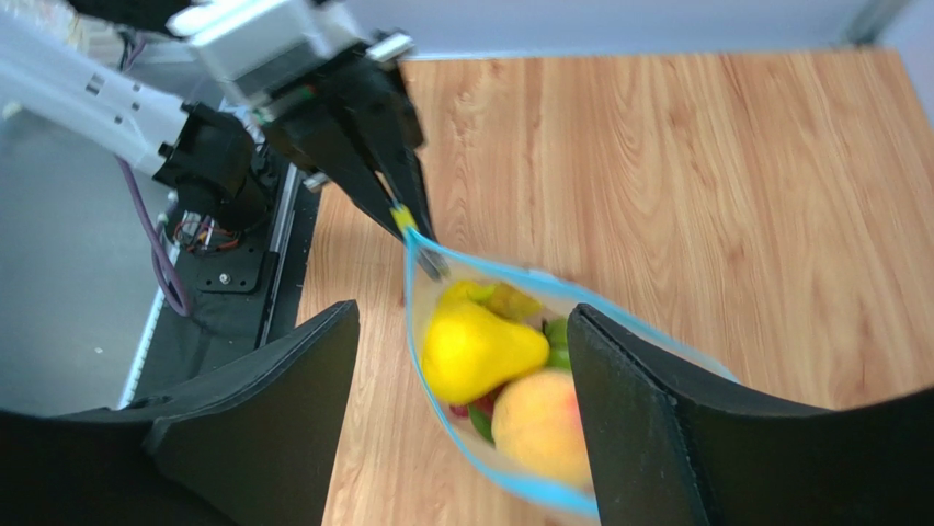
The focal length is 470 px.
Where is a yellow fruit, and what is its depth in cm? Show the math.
Position in the image: (536, 413)
Endpoints: (526, 376), (546, 477)
Span in the image = √((546 - 526)² + (477 - 376)²) = 103 px
True span ≈ 6.2 cm
Depth = focal length × true span / span in the image = 470 × 6.2 / 103 = 28.3 cm
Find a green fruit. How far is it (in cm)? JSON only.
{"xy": [481, 422], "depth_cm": 34.1}
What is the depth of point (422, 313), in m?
0.30
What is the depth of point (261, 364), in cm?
9.6
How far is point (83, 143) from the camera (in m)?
0.63
